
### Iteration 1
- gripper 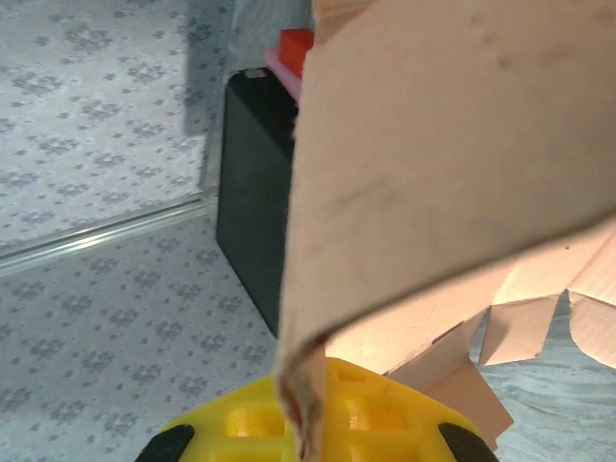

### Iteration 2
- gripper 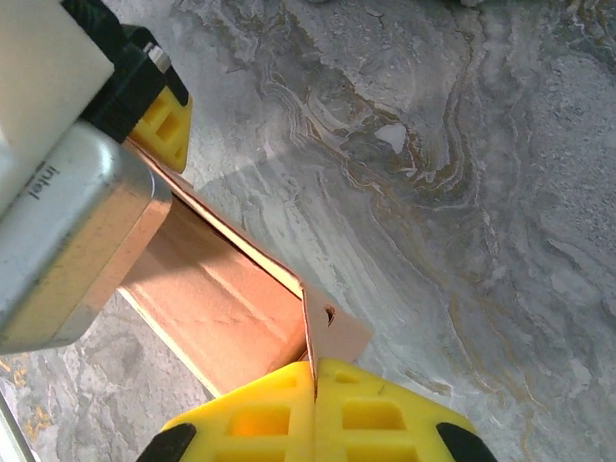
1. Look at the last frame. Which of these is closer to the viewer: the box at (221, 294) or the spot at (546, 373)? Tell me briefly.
The box at (221, 294) is closer to the camera.
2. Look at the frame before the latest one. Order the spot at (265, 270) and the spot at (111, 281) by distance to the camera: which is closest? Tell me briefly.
That would be the spot at (265, 270).

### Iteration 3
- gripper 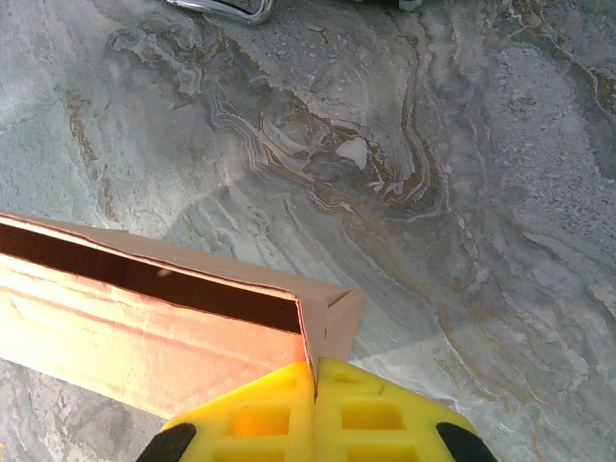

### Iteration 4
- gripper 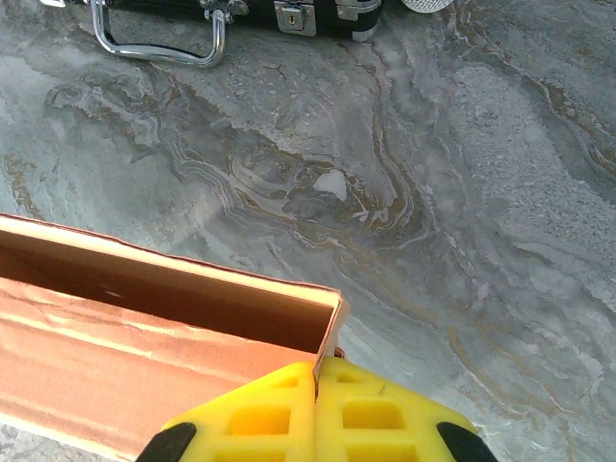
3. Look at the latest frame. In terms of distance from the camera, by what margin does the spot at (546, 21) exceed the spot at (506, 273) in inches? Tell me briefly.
The spot at (546, 21) sits 2.2 inches further back.
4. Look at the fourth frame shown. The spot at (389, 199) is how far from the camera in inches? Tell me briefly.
The depth is 9.2 inches.
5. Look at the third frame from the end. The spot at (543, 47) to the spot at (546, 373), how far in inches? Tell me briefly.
8.0 inches
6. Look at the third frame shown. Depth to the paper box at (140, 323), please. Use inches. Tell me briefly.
Around 4.7 inches.
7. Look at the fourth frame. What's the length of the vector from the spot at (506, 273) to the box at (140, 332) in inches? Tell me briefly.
Around 7.3 inches, point to point.
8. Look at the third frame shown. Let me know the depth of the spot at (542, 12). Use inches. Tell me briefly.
9.9 inches or so.
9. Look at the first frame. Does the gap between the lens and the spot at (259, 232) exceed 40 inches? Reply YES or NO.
NO
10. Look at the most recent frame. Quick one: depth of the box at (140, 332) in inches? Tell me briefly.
It's 4.4 inches away.
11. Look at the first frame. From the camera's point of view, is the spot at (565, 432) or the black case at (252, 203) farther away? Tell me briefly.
the black case at (252, 203)
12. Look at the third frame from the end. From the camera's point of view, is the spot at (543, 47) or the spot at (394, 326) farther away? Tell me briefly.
I'd go with the spot at (543, 47).
